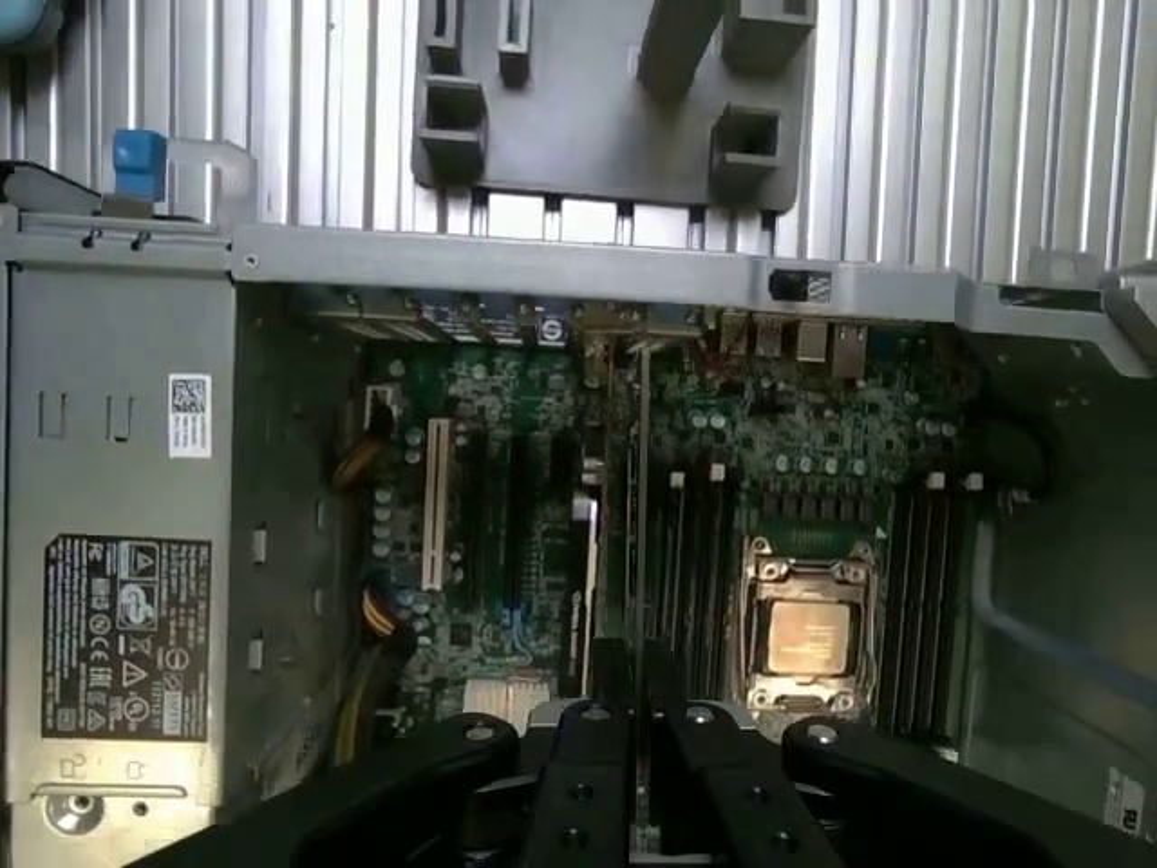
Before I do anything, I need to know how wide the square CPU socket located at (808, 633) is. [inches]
1.7 inches.

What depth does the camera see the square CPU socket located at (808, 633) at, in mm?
374 millimeters.

